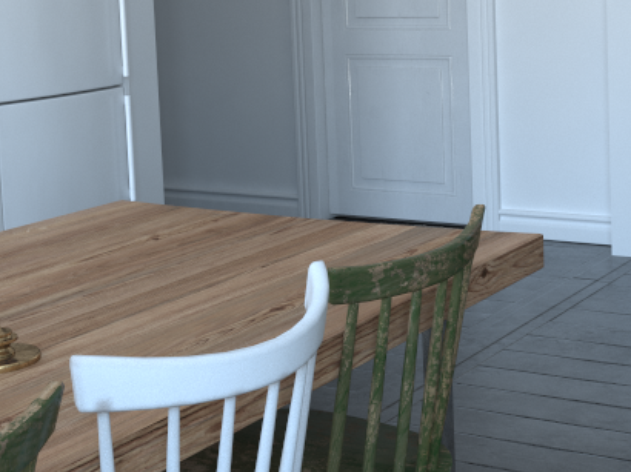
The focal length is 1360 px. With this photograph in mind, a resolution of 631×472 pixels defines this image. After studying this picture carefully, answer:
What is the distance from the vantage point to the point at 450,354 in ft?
6.84

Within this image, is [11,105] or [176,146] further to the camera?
[176,146]

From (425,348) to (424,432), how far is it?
16.0 inches

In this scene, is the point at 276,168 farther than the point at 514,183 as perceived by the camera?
Yes

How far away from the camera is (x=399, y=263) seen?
1.89m

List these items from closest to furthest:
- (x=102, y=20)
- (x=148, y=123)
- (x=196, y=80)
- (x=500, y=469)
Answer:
(x=500, y=469) < (x=102, y=20) < (x=148, y=123) < (x=196, y=80)

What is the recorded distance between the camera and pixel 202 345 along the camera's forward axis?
6.23 ft

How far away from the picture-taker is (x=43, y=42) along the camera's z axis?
4304 mm

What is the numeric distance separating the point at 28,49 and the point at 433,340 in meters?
2.59

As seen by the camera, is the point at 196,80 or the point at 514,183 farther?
the point at 196,80

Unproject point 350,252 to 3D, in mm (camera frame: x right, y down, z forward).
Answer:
(62, 29, 2417)

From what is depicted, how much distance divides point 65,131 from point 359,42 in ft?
6.67

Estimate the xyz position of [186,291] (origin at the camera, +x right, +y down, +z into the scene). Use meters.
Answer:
(-0.20, 0.09, 2.21)

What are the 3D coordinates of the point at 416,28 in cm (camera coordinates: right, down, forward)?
(44, -92, 593)

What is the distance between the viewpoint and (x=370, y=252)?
2.41 meters

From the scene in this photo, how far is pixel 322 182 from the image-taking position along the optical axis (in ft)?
20.7

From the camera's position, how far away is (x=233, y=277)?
2286mm

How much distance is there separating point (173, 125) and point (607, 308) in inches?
111

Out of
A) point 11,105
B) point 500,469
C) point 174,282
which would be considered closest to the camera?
point 174,282

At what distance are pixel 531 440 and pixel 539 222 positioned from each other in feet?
7.72

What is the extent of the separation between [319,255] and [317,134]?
12.7 feet

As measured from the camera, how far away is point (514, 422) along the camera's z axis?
3.60 m

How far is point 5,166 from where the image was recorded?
4253mm
